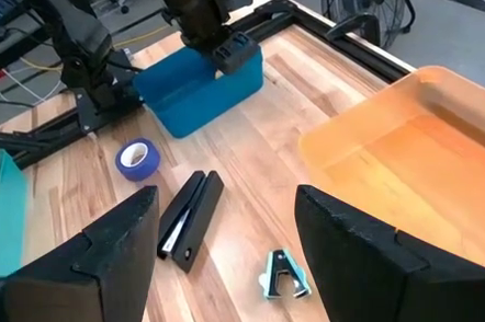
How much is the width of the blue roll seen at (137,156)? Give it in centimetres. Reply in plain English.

Best guess: 6.1 centimeters.

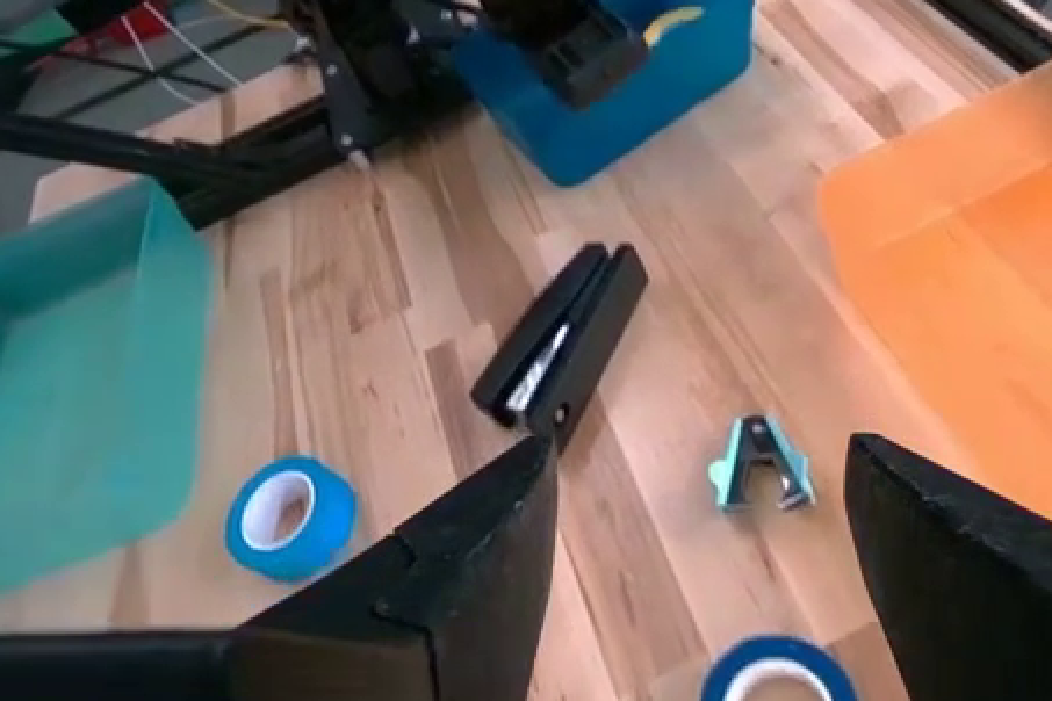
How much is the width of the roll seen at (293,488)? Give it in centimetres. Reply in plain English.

Best guess: 6.4 centimeters.

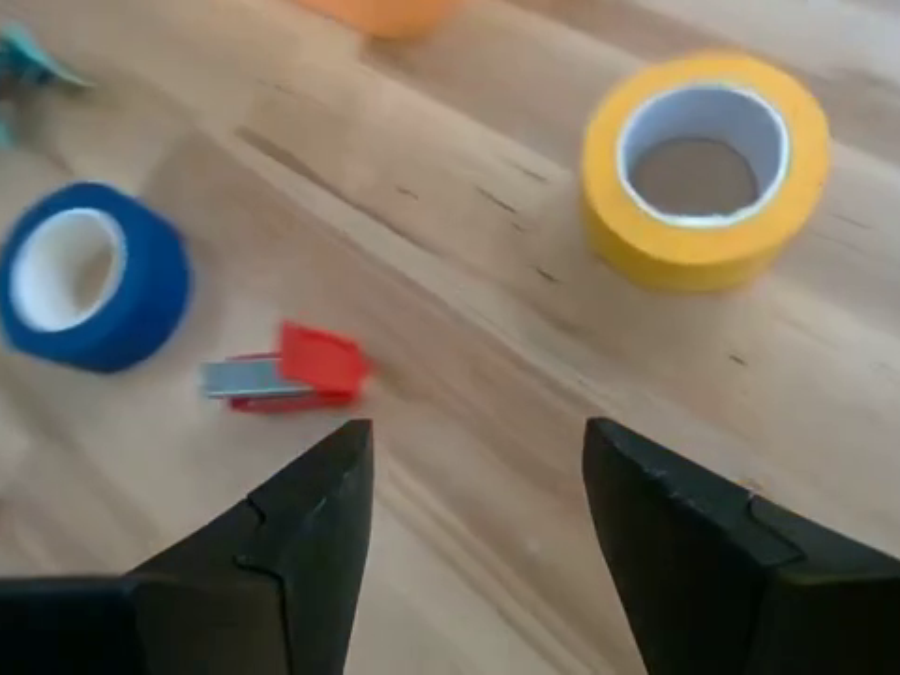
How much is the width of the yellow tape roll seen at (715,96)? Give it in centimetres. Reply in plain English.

Best guess: 5.8 centimeters.

